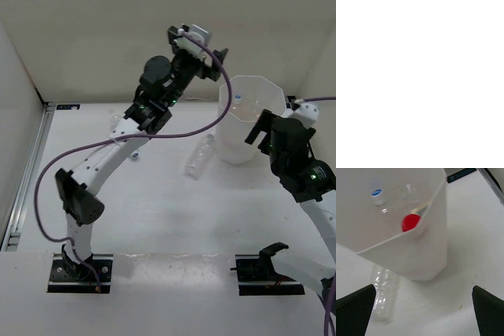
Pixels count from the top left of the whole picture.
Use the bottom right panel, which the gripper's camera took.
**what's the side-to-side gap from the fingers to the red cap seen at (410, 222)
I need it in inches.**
0.9 left

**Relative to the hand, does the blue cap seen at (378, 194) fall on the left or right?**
left

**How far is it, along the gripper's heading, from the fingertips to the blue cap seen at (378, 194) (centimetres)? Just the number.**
26.3

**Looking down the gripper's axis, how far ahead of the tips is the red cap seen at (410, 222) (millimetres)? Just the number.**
115

